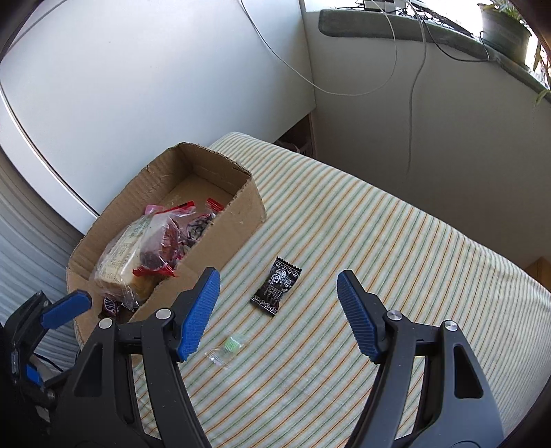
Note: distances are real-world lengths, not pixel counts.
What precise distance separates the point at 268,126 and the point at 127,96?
1.124 feet

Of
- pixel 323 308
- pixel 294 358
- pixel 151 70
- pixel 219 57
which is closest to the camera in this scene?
pixel 294 358

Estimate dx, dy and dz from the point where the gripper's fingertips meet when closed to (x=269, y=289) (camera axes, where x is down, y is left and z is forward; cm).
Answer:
(2.8, 0.7, 5.6)

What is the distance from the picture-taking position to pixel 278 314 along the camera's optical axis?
0.18 meters

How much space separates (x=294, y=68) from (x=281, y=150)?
1.058 feet

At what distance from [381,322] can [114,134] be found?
1.199 ft

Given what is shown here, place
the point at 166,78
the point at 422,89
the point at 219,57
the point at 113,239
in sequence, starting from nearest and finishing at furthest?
the point at 113,239 → the point at 166,78 → the point at 219,57 → the point at 422,89

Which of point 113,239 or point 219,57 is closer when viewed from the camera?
point 113,239

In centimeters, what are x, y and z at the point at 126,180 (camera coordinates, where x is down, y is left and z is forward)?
(-6.2, 24.6, 28.2)

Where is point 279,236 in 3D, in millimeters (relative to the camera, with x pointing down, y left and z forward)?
(20, -4, 223)

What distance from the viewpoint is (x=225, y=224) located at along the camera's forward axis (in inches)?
7.18

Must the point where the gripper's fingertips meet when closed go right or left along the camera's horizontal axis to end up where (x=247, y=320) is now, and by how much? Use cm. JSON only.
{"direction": "left", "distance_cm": 2.8}

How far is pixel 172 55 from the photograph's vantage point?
0.768ft

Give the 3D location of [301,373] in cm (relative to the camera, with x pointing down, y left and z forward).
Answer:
(13.1, -2.2, 14.3)

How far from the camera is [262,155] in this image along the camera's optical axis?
0.983ft

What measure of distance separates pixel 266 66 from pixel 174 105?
0.23m

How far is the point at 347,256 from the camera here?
19.5 centimetres

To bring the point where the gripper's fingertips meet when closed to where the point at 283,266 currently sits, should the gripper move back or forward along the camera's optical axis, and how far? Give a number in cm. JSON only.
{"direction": "forward", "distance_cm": 6.7}

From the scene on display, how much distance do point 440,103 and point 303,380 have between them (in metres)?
0.55

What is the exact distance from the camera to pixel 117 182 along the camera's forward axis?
0.882 ft

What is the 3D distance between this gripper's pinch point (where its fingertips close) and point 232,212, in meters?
0.08

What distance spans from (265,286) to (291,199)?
0.356 ft

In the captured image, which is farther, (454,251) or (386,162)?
(386,162)

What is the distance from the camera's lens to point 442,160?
404 millimetres

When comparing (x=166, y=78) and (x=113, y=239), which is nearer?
(x=113, y=239)

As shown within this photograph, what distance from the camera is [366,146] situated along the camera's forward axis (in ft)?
1.86

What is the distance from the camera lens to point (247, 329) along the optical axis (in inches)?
6.87
